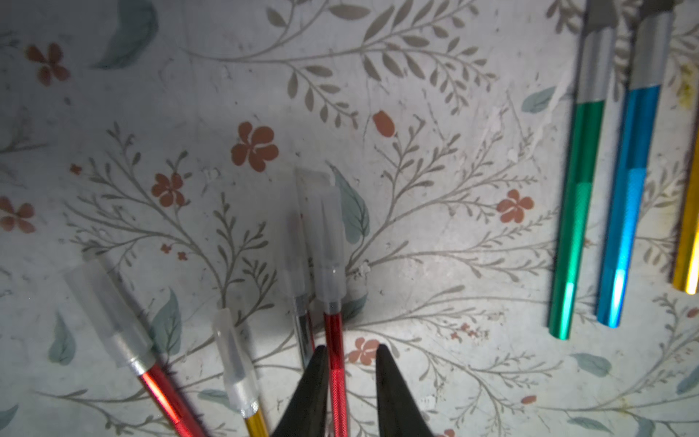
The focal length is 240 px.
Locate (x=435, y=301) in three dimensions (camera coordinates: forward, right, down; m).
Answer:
(0.105, 0.037, 0.033)

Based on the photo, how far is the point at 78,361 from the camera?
10.5 cm

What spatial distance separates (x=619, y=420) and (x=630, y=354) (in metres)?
0.041

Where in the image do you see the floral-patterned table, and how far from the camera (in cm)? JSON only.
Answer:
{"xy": [454, 212], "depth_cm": 9.6}

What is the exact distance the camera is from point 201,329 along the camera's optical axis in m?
0.103

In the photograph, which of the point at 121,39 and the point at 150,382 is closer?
the point at 121,39

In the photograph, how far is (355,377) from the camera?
0.373ft

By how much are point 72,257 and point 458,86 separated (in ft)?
0.506

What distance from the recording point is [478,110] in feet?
0.284

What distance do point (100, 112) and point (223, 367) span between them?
0.324 feet

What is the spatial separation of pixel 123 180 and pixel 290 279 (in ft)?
0.224

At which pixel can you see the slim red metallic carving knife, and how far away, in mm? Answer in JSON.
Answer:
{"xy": [335, 377], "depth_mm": 108}

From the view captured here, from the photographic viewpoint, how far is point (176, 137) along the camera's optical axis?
8.4cm

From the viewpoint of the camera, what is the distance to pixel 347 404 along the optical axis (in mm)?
118

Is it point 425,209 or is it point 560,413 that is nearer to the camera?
point 425,209

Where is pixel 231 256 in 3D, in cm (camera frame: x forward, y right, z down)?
(9.6, -4.6, 1.4)

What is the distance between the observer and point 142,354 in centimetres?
9.7

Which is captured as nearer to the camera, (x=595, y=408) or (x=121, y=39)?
(x=121, y=39)

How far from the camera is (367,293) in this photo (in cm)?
10.3
